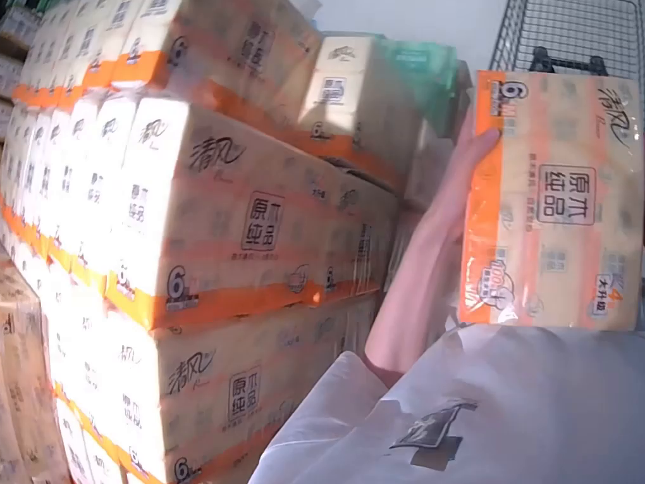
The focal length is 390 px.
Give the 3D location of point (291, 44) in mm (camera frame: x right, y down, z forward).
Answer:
(-59, -279, 512)

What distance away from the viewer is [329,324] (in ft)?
2.039

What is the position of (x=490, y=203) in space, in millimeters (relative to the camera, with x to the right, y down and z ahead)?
(176, -39, 380)

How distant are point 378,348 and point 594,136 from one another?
346mm

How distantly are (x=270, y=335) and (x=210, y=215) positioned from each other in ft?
0.659

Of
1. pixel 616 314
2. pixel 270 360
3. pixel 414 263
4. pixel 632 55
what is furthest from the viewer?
pixel 632 55

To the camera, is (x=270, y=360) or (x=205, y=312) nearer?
(x=205, y=312)

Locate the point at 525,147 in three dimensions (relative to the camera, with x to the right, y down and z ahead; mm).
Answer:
(211, -100, 360)

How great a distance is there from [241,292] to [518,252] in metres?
0.302

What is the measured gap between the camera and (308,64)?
1.854 ft

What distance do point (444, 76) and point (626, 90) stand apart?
1.828 feet

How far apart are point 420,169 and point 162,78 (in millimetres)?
575

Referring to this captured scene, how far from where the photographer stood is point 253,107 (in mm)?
492

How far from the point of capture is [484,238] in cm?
38.4

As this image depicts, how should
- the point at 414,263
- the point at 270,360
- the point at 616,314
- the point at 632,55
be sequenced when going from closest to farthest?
the point at 616,314 < the point at 414,263 < the point at 270,360 < the point at 632,55

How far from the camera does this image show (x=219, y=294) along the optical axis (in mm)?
393

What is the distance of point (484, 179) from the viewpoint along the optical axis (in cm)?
38.2

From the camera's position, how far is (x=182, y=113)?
0.303m

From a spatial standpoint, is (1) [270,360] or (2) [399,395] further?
(1) [270,360]

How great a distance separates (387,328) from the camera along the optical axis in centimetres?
45.1

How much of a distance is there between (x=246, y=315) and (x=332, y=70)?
37.2 centimetres

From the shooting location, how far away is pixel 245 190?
390mm

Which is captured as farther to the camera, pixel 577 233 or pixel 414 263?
pixel 414 263
